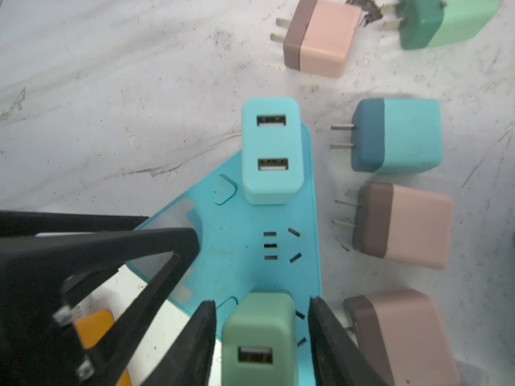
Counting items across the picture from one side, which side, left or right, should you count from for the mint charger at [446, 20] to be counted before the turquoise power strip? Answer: right
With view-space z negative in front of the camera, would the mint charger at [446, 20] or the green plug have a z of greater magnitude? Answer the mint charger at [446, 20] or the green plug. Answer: the mint charger
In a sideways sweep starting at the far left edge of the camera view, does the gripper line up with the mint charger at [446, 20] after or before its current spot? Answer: after
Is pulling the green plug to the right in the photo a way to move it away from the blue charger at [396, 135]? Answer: no
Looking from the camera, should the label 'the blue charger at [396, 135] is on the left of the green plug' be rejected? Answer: yes
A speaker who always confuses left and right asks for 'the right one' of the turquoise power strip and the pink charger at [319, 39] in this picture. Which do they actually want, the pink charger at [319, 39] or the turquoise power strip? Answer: the turquoise power strip
